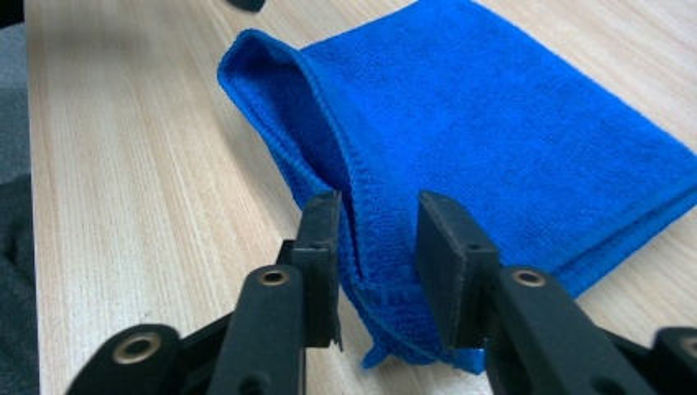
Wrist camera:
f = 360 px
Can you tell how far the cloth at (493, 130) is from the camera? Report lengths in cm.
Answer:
14.9cm.
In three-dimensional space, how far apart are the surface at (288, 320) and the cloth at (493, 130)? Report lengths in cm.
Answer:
12.6cm.
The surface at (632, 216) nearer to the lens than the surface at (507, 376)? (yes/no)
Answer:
No.
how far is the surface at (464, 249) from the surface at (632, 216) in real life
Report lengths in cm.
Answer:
8.9cm.
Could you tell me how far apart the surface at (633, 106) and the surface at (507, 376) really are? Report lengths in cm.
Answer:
18.1cm.
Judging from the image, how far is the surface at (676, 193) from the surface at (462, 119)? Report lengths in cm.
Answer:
7.8cm.
